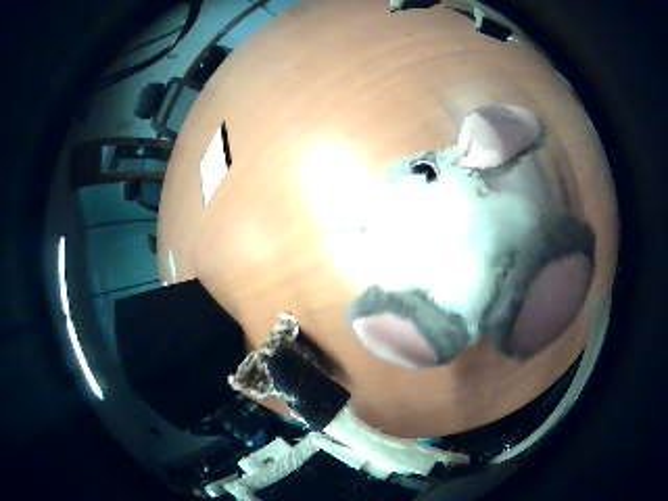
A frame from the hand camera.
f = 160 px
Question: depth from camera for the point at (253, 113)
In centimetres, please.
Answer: 21.1 centimetres.

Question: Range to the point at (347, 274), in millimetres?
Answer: 165 millimetres.

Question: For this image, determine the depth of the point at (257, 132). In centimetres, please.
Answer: 20.8 centimetres.

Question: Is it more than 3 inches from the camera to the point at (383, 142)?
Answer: Yep.

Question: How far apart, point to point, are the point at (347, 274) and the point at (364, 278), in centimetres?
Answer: 1.8 centimetres.

